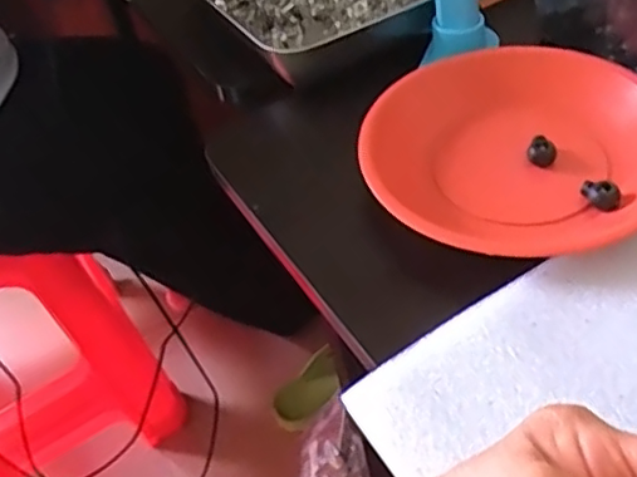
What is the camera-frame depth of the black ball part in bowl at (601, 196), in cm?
42.9
